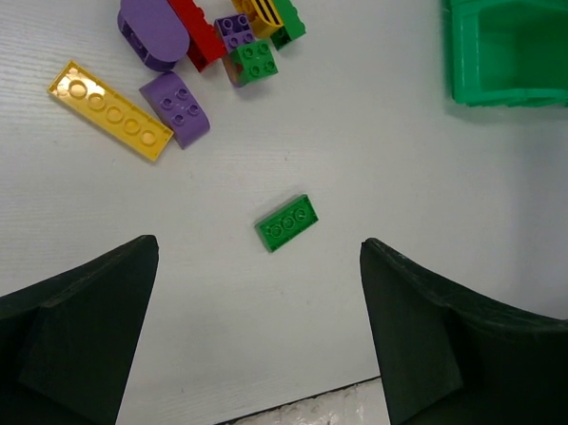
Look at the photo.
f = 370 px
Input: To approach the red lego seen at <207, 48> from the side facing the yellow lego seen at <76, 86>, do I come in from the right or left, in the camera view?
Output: Left.
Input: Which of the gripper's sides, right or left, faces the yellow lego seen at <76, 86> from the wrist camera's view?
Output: Left.
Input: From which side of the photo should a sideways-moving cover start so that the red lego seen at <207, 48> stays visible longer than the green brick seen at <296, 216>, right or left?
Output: Right.
